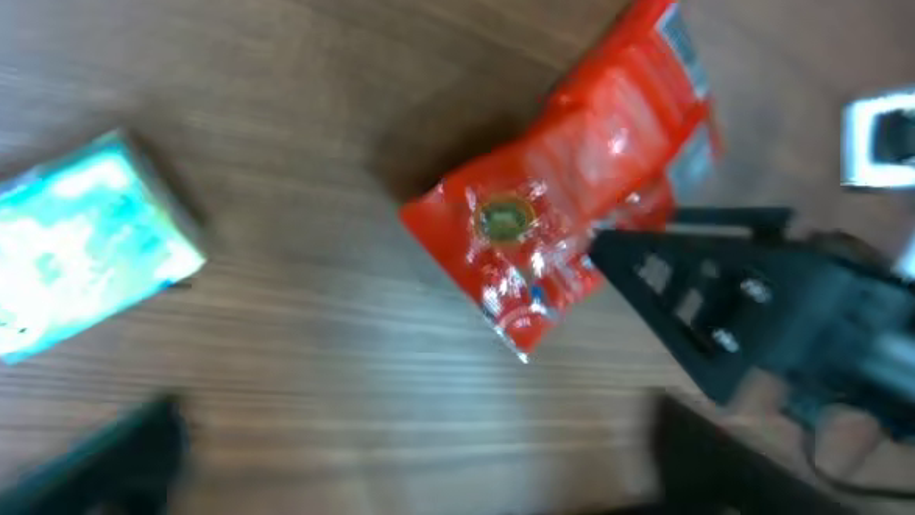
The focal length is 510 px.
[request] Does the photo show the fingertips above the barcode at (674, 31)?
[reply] No.
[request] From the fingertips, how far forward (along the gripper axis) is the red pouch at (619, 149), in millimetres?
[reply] Around 145 millimetres forward.
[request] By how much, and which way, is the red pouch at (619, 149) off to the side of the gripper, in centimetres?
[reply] It's 8.9 centimetres to the right.
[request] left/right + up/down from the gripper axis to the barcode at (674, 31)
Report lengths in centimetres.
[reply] Go 11.2 centimetres to the right and 5.6 centimetres up.
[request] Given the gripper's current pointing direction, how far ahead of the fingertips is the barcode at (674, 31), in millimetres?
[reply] Roughly 163 millimetres.
